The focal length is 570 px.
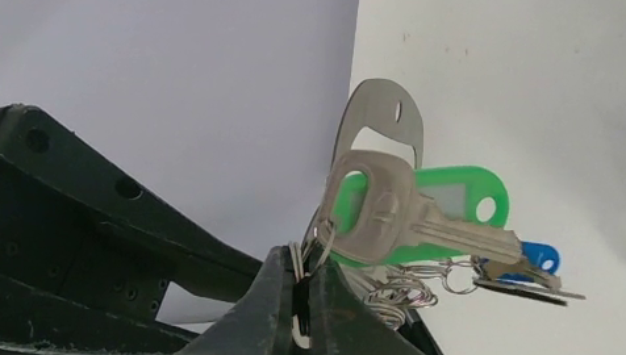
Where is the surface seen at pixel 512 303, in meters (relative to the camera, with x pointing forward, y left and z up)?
(0.424, -0.149, -0.094)

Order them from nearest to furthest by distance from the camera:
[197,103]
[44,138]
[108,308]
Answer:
[44,138], [108,308], [197,103]

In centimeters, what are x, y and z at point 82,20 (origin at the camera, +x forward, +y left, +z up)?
(68.6, 28.0, 19.0)

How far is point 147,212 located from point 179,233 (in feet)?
0.042

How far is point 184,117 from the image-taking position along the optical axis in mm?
784

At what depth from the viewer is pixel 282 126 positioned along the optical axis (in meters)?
0.826

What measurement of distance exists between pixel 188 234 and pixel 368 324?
0.114m

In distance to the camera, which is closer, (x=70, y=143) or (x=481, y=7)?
(x=70, y=143)

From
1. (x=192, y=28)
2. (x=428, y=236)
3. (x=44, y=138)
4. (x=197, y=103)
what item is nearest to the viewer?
(x=428, y=236)

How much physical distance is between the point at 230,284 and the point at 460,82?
0.349 meters

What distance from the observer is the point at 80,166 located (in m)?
0.185

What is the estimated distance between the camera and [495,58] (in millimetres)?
434

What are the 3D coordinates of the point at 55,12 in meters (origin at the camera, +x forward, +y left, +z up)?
(0.675, 0.307, 0.197)

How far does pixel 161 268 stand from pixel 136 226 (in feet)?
0.079

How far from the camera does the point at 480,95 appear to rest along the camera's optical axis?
458 millimetres

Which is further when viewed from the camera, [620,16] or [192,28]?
[192,28]

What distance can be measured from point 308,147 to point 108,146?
0.936 ft

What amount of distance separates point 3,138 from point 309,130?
679mm

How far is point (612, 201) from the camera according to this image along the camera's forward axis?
32.3cm

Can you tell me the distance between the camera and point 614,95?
32.0 centimetres

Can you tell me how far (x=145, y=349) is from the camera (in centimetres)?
18.1

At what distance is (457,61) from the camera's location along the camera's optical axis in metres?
0.491

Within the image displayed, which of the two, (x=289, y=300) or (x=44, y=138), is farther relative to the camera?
(x=44, y=138)
